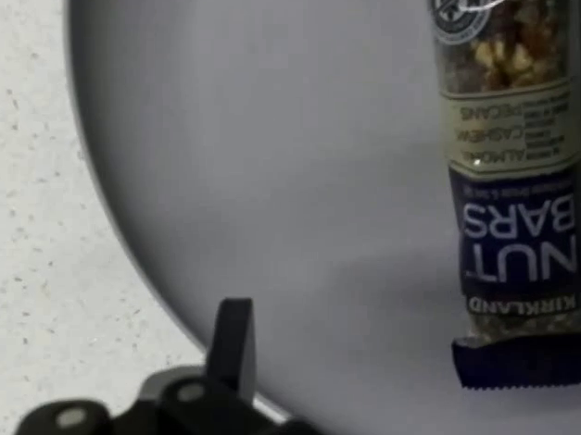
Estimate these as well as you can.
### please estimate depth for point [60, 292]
About 0.258 m from the camera.

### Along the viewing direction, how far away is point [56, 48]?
0.221 m or so.

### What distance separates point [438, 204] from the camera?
Estimated at 0.207 m.

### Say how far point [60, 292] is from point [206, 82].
Estimated: 0.105 m.

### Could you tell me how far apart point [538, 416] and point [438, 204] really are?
Looks like 0.083 m.

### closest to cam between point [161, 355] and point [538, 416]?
Going with point [538, 416].

